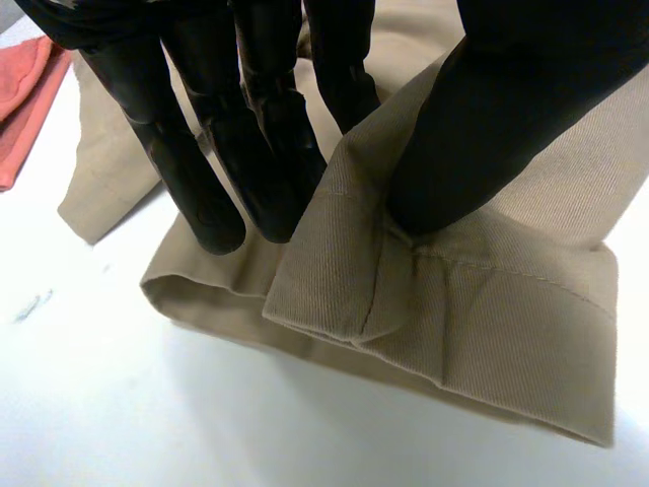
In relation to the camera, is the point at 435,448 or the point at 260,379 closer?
the point at 435,448

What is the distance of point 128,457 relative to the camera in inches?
6.18

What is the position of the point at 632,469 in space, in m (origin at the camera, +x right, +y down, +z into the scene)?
(0.082, 0.059, 0.105)

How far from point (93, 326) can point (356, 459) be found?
0.485 ft

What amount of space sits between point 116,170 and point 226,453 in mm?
181

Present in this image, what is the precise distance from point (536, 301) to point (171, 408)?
142 millimetres

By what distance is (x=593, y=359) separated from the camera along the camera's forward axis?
0.373ft

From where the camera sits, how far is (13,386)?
0.20 metres

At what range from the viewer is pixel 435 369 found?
11.8cm

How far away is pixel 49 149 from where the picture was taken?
0.31 m

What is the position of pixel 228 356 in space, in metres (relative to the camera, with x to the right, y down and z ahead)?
(-0.040, 0.045, 0.164)

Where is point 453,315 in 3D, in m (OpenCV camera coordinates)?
(0.039, 0.020, 0.119)

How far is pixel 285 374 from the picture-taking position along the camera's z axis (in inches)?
5.98

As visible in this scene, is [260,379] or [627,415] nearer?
[627,415]

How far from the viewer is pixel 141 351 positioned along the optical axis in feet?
0.59

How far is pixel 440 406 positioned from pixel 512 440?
0.073 ft

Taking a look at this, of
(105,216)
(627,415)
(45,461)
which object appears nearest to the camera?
(627,415)

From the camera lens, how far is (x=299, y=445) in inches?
5.40

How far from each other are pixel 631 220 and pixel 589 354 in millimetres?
53

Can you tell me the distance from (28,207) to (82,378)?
16.0 cm

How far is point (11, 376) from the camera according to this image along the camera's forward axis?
0.661ft

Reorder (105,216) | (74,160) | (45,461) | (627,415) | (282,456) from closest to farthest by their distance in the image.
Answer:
(627,415) → (282,456) → (45,461) → (105,216) → (74,160)

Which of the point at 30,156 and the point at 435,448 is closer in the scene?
the point at 435,448
